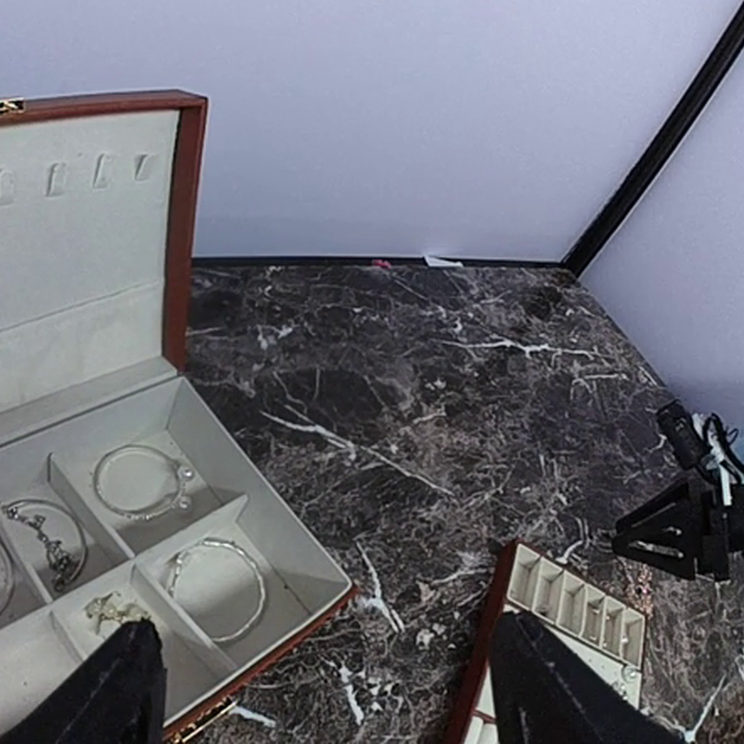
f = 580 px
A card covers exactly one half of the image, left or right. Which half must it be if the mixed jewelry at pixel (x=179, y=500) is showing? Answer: Right.
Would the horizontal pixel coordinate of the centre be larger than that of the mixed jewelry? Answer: Yes.
